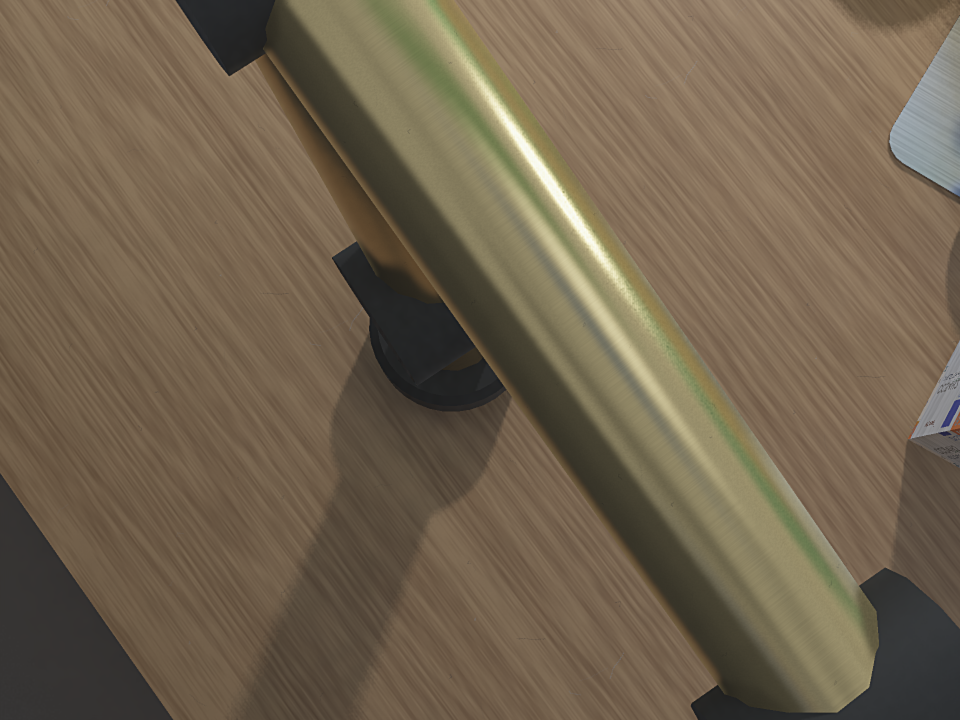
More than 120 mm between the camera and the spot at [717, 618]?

yep

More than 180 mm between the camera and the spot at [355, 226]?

yep

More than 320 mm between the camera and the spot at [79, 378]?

yep

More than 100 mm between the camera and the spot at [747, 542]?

yep

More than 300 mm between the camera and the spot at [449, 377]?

yep

